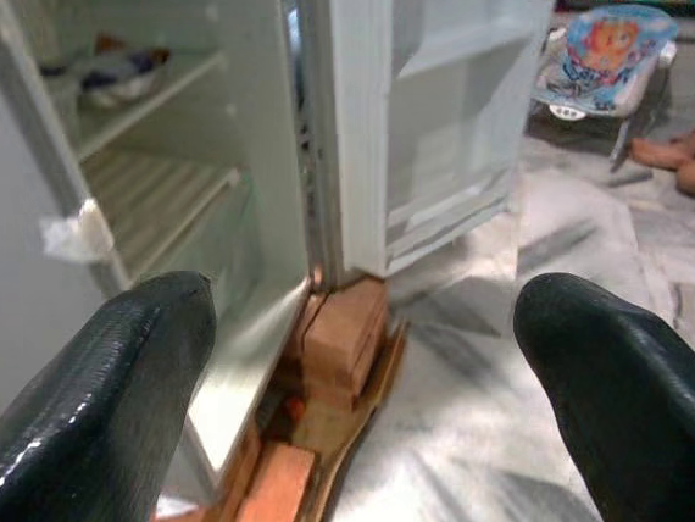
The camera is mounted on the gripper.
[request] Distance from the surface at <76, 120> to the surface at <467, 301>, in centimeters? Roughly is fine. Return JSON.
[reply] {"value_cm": 91}
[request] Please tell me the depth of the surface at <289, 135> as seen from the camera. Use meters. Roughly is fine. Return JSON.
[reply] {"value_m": 0.69}
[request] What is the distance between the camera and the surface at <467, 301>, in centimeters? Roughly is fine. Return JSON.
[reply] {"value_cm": 117}
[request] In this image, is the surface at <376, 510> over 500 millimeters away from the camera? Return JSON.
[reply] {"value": true}
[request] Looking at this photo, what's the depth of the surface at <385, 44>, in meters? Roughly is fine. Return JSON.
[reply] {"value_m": 0.62}
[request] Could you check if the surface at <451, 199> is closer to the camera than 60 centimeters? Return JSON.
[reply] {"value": false}
